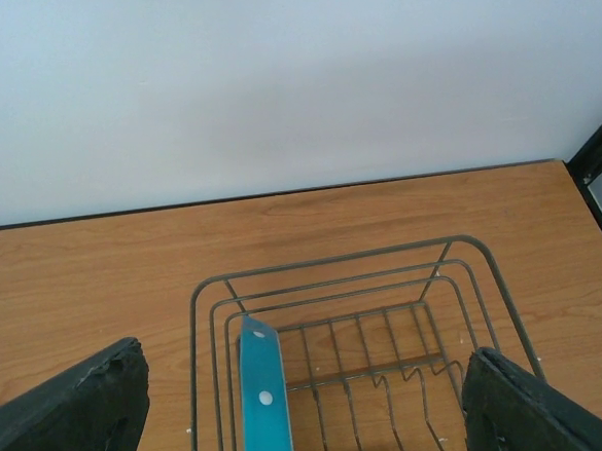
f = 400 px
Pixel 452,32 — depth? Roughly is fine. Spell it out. thirty-four centimetres
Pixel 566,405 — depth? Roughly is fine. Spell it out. seven centimetres
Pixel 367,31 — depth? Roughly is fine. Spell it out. thirty-three centimetres
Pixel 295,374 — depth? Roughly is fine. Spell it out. forty-one centimetres
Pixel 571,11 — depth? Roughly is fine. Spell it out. thirty-four centimetres
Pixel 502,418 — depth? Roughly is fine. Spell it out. eight centimetres
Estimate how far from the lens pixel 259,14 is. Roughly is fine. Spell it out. thirty-one centimetres
